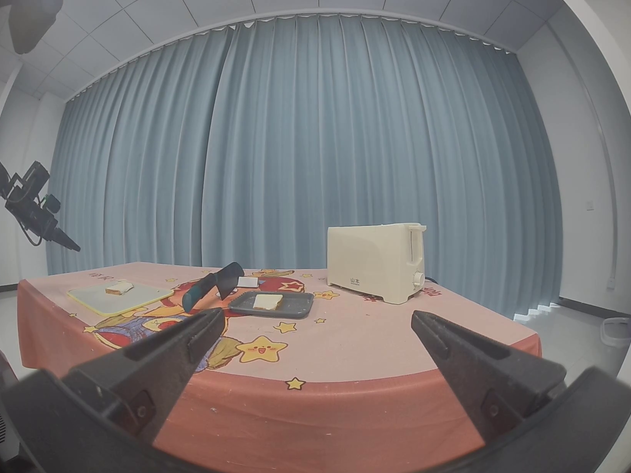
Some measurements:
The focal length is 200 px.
Quick check: is the cream plastic toaster more than 6.1 cm wide? Answer in JSON.
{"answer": true}
What should the robot do to move the cream plastic toaster at x=379, y=261 to where the dark grey tray at x=295, y=305 is? Give the distances along the camera's left/right, up/down and forward/back. [centimetres] Count right and down and forward as positive. Answer in JSON.
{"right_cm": -16.9, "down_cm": 8.3, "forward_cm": -2.6}
